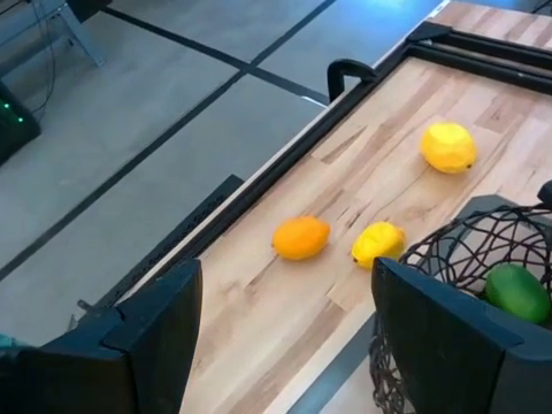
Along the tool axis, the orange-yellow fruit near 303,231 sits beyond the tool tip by 36.3cm.
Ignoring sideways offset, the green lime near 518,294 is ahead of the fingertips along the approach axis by 23.1cm.
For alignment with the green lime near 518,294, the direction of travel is right.
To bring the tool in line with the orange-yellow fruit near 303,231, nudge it right.
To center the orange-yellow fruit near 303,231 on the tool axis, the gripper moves 5.6cm right and 14.0cm down.
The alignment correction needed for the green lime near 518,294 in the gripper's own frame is 26.2cm right and 15.5cm down.
